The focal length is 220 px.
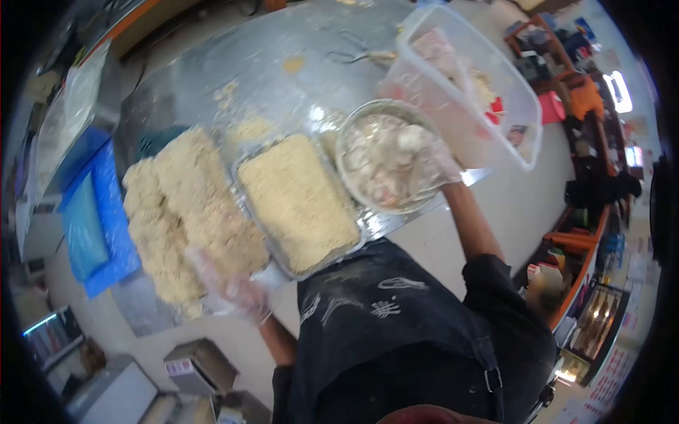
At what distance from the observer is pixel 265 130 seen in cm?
50.4

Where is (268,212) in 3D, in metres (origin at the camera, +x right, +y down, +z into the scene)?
(-0.149, 0.004, 0.476)

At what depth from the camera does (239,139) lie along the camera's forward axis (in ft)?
1.60

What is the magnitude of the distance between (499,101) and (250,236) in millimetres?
741

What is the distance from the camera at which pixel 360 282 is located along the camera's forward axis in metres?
0.33

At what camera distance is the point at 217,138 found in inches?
18.90

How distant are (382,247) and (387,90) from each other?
1.249ft

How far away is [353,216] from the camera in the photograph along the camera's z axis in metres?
0.49

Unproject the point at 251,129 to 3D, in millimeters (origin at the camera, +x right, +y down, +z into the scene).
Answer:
(-208, -203, 494)

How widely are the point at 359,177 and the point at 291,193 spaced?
0.502ft

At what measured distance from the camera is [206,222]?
36.6 centimetres

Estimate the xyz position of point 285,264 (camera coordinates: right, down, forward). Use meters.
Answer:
(-0.112, 0.125, 0.484)

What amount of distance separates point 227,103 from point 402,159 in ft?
1.51

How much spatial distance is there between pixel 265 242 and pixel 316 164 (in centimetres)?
20.4

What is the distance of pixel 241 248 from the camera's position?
0.39m

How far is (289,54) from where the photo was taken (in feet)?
1.64

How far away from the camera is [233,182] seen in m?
0.45

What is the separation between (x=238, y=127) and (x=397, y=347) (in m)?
0.55
